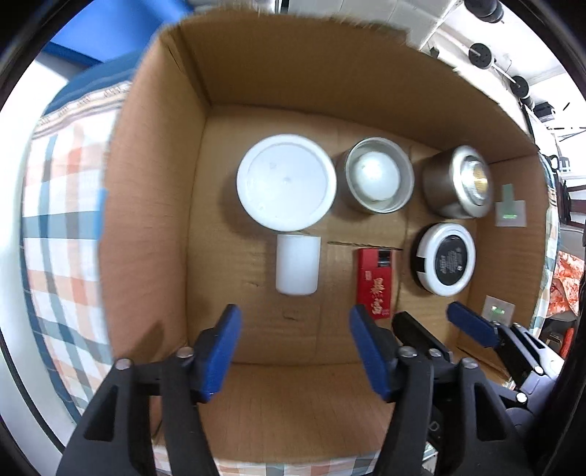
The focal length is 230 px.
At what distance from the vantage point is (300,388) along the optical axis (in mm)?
160

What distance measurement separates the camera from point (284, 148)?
0.142 metres

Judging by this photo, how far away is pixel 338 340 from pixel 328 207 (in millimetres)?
131

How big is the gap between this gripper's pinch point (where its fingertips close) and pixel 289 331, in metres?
0.077

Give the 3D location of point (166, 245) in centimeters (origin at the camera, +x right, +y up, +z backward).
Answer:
(-9.2, 0.2, -14.2)

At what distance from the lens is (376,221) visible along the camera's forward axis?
0.197 meters

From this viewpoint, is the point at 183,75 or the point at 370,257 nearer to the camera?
the point at 183,75

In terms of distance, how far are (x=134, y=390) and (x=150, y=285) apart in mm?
83

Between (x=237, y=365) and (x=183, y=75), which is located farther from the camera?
(x=237, y=365)

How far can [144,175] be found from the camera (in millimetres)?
102

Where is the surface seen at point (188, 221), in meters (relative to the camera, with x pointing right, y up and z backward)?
(-0.090, 0.023, -0.175)

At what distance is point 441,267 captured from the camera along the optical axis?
0.179 meters

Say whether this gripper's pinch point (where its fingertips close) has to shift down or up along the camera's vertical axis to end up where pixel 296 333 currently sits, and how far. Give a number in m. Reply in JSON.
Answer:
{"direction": "down", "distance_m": 0.044}

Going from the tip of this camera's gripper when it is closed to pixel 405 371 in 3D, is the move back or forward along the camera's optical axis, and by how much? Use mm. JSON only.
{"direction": "back", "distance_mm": 66}

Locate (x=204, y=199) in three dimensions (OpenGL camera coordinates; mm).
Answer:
(-76, 41, -176)

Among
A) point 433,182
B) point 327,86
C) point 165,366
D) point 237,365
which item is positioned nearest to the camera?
point 165,366

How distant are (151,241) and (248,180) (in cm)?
7.5

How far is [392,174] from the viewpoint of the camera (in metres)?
0.171

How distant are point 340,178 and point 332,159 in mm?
27

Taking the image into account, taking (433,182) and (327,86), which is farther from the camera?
(433,182)

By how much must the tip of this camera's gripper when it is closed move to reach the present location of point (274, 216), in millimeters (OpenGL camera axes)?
(-13, 56, -16)

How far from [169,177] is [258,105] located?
0.103 m

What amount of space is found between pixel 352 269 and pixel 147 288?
16.6 cm

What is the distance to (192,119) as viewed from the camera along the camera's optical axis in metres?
0.142

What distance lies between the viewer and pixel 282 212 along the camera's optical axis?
0.147 m

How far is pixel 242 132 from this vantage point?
0.173 metres

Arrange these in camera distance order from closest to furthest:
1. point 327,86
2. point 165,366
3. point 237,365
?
point 165,366, point 327,86, point 237,365
